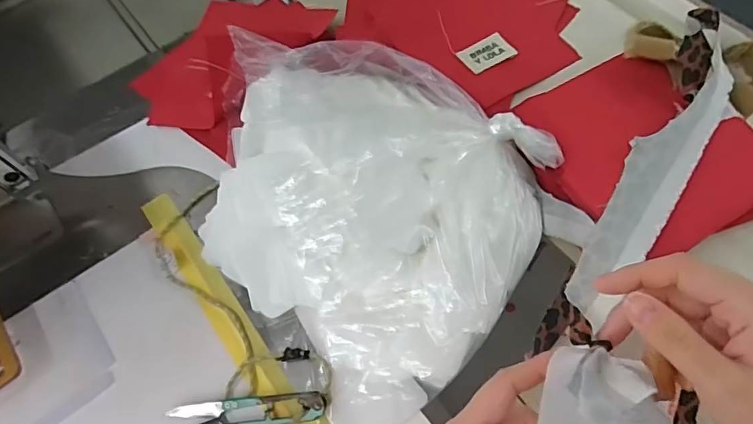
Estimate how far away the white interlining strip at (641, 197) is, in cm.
35.4
